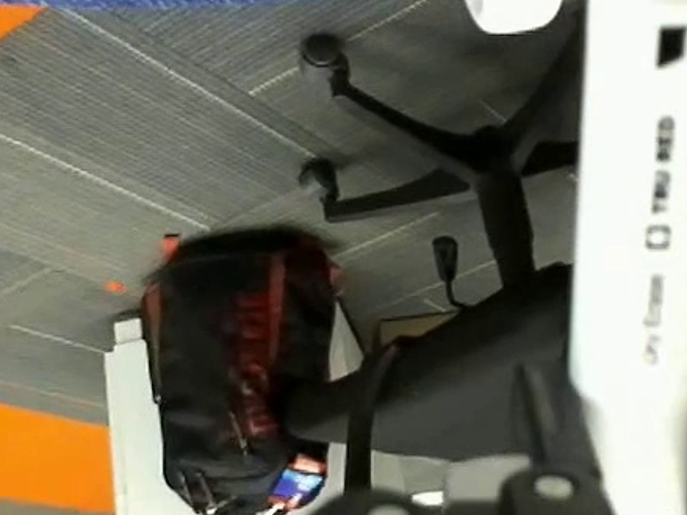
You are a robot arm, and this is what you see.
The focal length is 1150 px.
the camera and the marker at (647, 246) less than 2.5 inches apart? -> no
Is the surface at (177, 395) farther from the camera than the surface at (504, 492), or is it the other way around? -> Of the surface at (177, 395) and the surface at (504, 492), the more distant from the viewpoint is the surface at (177, 395).
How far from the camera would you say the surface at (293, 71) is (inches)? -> The surface at (293, 71) appears at a camera distance of 69.0 inches.
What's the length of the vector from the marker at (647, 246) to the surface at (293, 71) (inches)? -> The actual distance between the marker at (647, 246) and the surface at (293, 71) is close to 64.5 inches.
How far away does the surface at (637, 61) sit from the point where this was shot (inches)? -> Along the camera's viewing axis, the surface at (637, 61) is 5.5 inches out.
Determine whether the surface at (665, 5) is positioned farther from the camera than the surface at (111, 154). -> no
